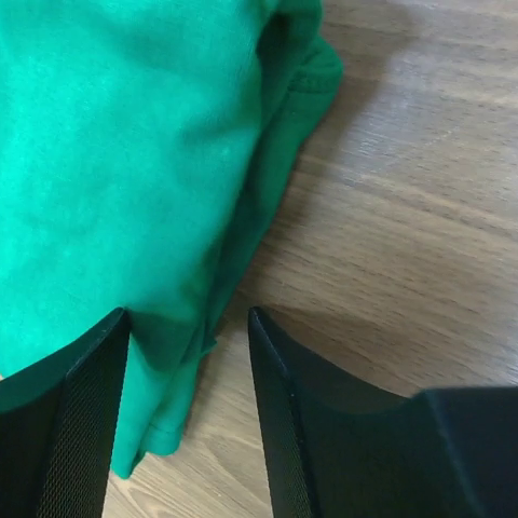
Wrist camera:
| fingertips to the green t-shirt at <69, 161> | 6.7 centimeters |
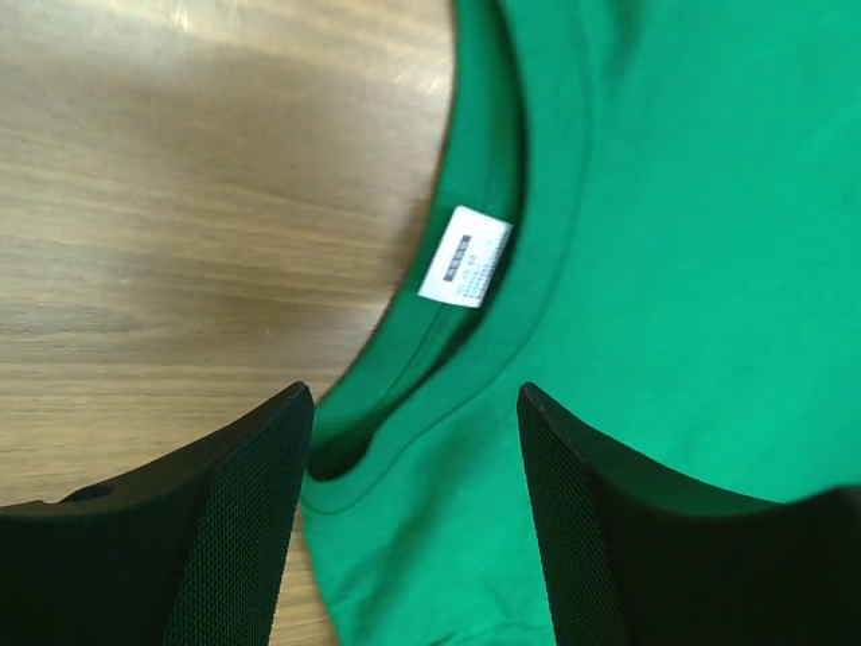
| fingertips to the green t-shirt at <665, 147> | 13.1 centimeters |
